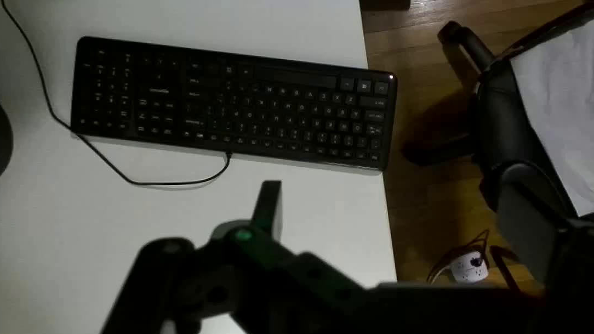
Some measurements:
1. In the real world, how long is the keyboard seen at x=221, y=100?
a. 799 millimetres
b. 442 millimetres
b.
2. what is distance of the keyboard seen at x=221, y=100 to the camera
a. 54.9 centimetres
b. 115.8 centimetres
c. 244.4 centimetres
a.
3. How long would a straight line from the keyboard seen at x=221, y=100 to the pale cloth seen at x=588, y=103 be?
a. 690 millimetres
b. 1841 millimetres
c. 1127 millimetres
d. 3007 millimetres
a.
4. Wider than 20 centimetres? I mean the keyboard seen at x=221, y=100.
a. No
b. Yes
a.
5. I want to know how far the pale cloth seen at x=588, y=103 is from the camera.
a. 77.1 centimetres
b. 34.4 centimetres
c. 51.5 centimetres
a.
